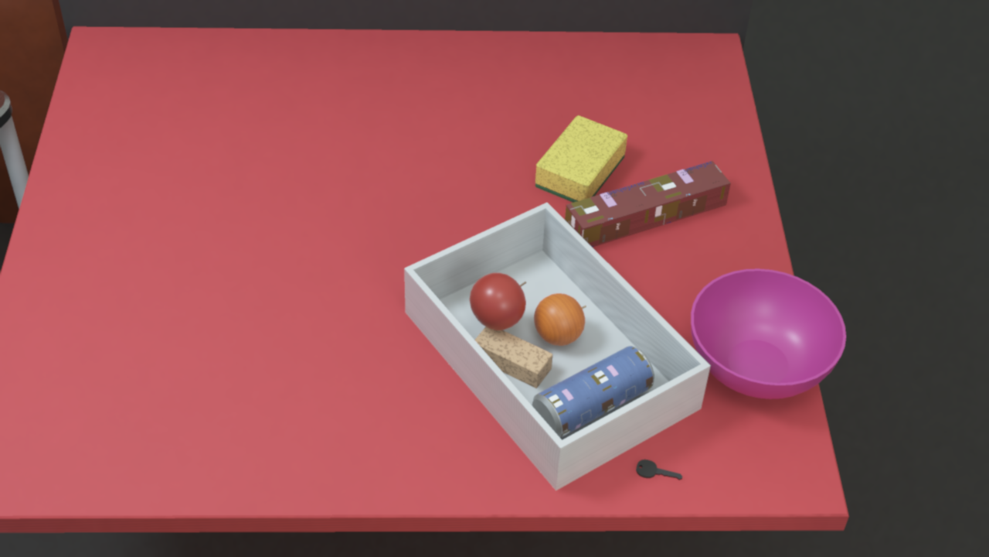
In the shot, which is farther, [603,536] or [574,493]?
[603,536]

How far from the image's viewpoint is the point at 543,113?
1.931 metres

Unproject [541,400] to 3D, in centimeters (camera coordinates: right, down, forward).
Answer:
(5.0, 13.0, 152.9)

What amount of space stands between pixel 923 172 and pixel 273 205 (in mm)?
1532

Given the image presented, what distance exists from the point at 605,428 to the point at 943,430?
3.627 ft

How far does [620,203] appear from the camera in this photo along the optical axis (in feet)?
5.763

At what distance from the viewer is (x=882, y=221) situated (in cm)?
272.7

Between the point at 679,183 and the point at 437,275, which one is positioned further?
the point at 679,183

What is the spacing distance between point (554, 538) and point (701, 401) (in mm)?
705

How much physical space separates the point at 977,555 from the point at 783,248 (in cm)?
76.1

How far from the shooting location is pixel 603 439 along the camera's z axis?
1501 millimetres

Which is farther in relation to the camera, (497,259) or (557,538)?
(557,538)

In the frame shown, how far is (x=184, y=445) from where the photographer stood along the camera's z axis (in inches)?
60.53

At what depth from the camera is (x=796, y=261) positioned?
2648mm

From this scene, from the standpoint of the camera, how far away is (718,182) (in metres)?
1.789

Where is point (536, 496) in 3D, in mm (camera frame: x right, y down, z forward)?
(44, 229, 1506)

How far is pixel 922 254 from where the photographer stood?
2669 millimetres
